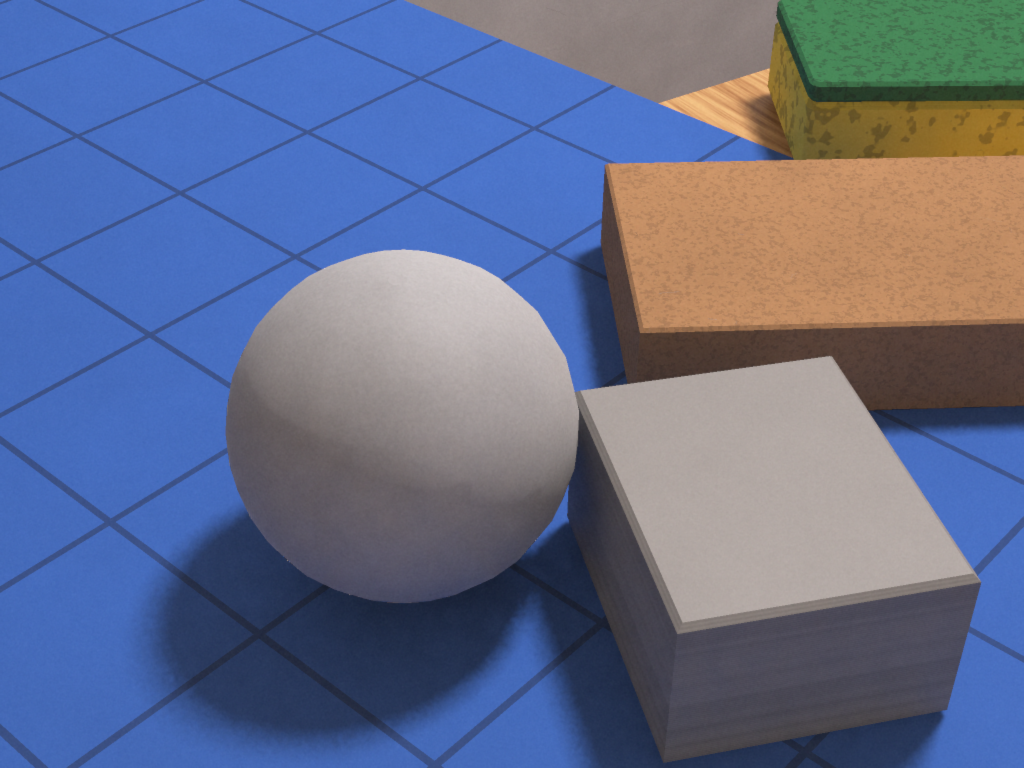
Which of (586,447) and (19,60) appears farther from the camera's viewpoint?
(19,60)

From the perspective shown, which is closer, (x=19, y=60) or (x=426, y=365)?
(x=426, y=365)

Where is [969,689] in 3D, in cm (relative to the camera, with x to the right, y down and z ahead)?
(8.5, 5.7, 29.5)

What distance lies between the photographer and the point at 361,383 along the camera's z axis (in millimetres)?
269

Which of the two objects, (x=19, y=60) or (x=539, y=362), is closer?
(x=539, y=362)

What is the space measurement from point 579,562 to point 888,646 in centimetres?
7.0

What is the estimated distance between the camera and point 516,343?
281 mm

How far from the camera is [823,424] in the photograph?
0.301 metres

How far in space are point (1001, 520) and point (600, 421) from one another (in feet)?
0.308

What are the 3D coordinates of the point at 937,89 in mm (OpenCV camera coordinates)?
(114, -79, 426)

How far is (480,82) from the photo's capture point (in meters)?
0.487

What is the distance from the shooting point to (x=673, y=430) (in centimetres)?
29.9

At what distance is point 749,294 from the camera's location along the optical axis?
0.353 metres

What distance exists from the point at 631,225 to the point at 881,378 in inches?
2.71

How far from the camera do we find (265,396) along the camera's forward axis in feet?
0.911

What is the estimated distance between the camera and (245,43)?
19.93 inches

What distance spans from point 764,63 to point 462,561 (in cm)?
76.1
